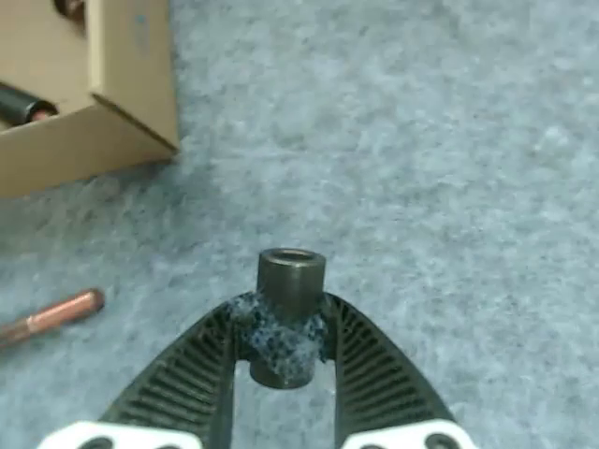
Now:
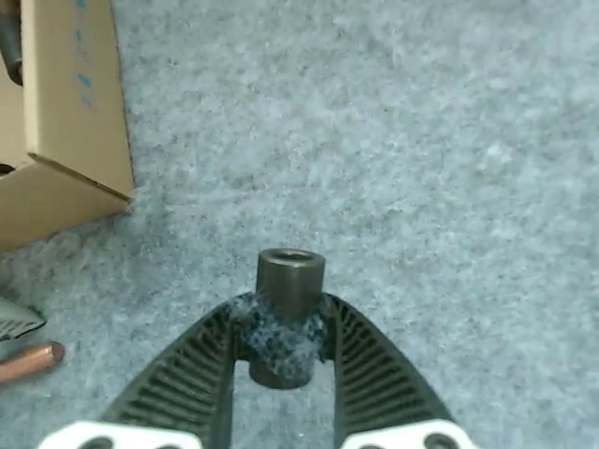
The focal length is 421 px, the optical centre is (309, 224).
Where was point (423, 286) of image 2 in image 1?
[465, 260]
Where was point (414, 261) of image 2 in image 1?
[458, 235]
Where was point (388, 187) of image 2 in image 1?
[440, 160]
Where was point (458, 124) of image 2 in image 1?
[518, 102]
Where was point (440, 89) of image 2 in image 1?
[503, 64]
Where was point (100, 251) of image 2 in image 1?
[141, 197]
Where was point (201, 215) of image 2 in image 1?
[247, 171]
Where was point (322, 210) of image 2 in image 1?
[370, 177]
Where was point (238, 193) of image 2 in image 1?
[286, 151]
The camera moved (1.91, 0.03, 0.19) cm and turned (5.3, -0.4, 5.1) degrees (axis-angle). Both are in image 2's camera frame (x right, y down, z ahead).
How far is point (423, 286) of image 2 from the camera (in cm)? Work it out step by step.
Match in image 1: (465, 260)
Lens distortion: small
With the camera's turn undone = (465, 260) rotated by (-5.3, 0.4, -5.1) degrees = (474, 285)
Parallax in x = 474 - 423 = 51 px
Pixels from centre = 474 - 309 = 165 px
Depth = (focal length * move right - pixels from centre * move ahead) / parallax = (421 * 1.91 - 165 * 0.19) / 51 = (804.11 - 31.35) / 51 = 772.76 / 51 = 15.2 cm
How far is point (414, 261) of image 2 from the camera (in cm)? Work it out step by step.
Match in image 1: (458, 235)
Lens distortion: small
With the camera's turn undone = (458, 235) rotated by (-5.3, 0.4, -5.1) degrees = (464, 261)
Parallax in x = 464 - 414 = 50 px
Pixels from centre = 464 - 309 = 155 px
Depth = (focal length * move right - pixels from centre * move ahead) / parallax = (421 * 1.91 - 155 * 0.19) / 50 = (804.11 - 29.45) / 50 = 774.66 / 50 = 15.5 cm
